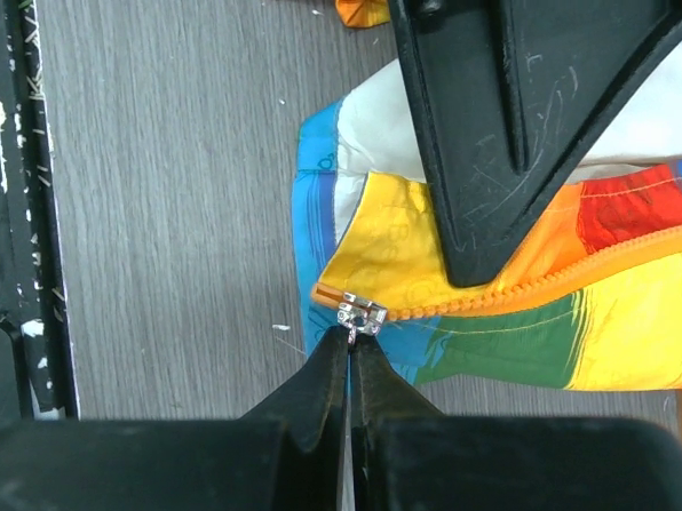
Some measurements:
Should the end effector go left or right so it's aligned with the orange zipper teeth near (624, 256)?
right

